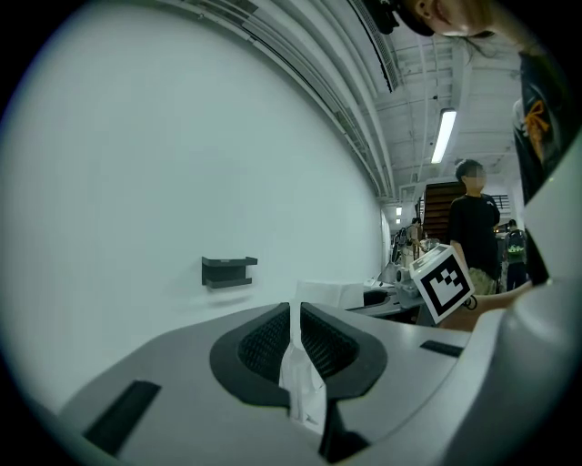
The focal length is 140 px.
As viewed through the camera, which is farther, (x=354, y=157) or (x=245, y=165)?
(x=354, y=157)

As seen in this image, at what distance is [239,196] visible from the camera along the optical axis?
50.2 centimetres

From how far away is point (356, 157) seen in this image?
2081mm

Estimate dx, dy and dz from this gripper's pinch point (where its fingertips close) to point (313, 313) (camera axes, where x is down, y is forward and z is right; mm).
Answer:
(-1, -27, 6)

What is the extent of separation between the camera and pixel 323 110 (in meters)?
1.24

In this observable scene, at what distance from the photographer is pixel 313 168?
938mm

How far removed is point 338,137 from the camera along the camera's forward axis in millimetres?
1490

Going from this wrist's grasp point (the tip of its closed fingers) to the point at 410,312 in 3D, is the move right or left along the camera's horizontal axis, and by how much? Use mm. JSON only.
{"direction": "right", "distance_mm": 137}

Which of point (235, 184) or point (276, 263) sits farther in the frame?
point (276, 263)

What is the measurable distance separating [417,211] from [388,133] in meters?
3.62

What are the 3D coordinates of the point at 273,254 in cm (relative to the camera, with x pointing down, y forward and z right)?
(9.2, 61.9, -8.8)

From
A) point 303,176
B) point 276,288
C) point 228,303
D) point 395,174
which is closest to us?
point 228,303

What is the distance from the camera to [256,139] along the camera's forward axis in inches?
22.21

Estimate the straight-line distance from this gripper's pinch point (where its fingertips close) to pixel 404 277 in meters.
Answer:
0.18

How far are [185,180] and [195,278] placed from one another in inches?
12.11

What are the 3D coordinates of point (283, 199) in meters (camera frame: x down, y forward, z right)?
(-0.177, 0.685, -0.047)

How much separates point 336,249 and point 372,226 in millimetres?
1993

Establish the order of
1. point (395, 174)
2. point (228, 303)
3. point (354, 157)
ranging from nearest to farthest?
point (228, 303) → point (354, 157) → point (395, 174)

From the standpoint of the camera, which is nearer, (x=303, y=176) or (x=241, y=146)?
(x=241, y=146)

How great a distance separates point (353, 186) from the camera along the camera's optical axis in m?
1.73

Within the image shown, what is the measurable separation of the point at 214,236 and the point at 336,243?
0.98 metres

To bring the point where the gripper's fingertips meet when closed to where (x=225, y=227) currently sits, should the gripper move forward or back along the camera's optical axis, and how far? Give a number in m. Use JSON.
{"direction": "forward", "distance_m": 0.347}

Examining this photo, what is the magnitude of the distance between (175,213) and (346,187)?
1.59m

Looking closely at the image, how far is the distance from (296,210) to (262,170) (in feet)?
0.93

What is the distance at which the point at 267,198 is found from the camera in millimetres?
609

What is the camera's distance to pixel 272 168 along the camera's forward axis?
63.7 cm

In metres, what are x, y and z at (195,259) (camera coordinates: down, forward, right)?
(0.079, 0.371, -0.302)
